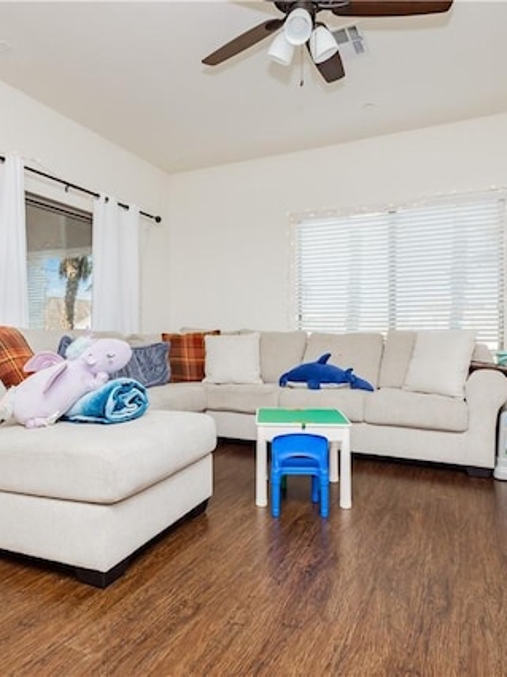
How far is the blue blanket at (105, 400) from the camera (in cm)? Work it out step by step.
Endpoints: (62, 416), (148, 397)
True size: about 37.9 cm
Size in the image = sqrt((148 - 62)^2 + (416 - 397)^2) = 88 px
Focal length: about 470 px
Distance = focal length * true size / size in the image = 470 * 37.9 / 88 = 202.4 cm
